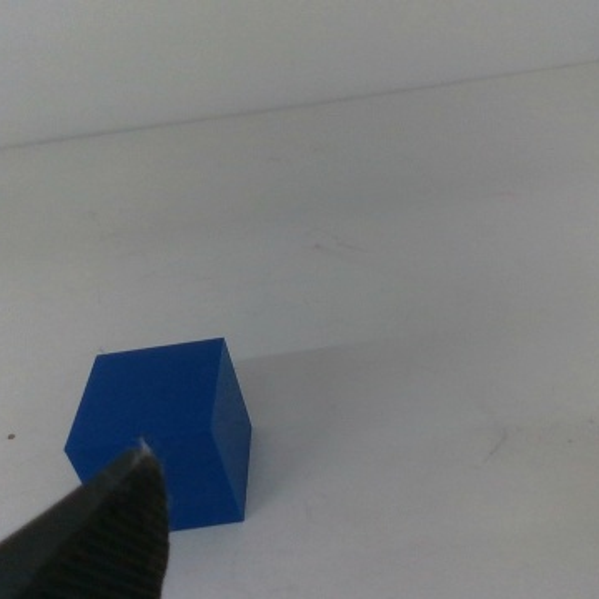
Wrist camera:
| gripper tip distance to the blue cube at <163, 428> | 0.15 meters |
